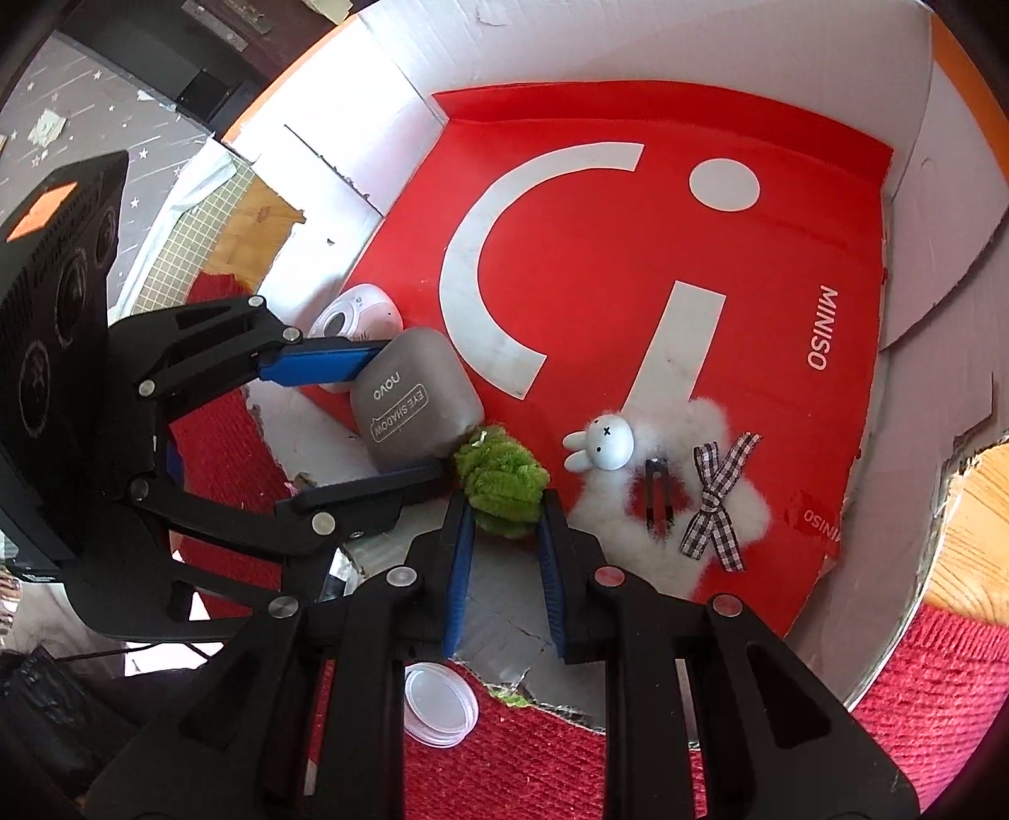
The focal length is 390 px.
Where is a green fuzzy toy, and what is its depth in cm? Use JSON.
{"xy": [502, 479], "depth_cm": 10.8}
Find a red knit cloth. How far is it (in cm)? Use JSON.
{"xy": [222, 451], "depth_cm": 24.1}
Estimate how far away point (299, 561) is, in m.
0.093
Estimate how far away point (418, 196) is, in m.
0.203
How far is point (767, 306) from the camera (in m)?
0.112
